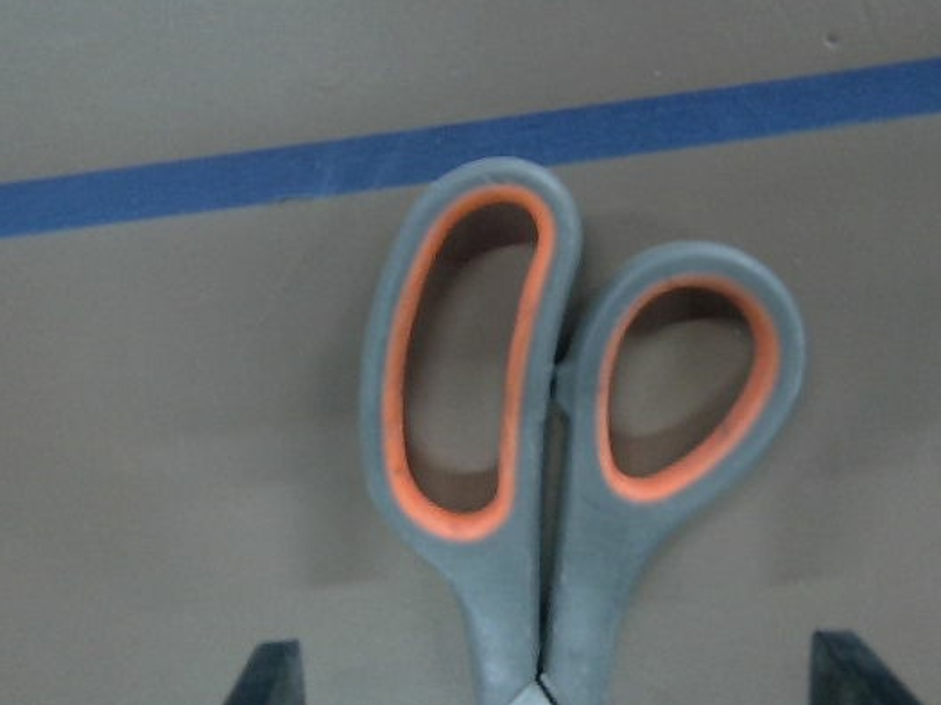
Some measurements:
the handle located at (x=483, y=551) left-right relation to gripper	Left.
